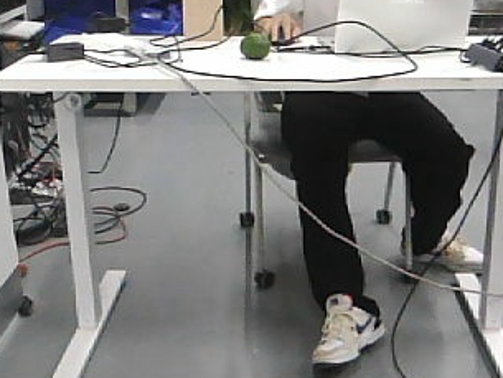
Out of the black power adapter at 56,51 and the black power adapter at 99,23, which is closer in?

the black power adapter at 56,51

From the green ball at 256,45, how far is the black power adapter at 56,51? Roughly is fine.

approx. 0.44 m

